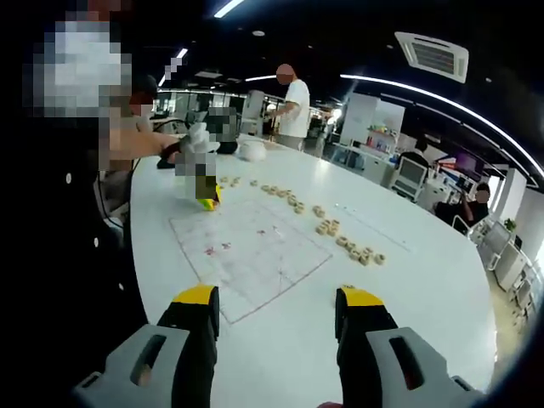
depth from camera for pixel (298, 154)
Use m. ~1.267 meters
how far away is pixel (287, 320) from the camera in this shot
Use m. ~0.212 meters
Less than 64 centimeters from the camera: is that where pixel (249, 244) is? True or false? true
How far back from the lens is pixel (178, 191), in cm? ~47.5 centimeters
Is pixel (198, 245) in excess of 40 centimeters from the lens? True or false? false
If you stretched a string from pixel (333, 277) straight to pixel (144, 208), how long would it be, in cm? ~46.4 centimeters
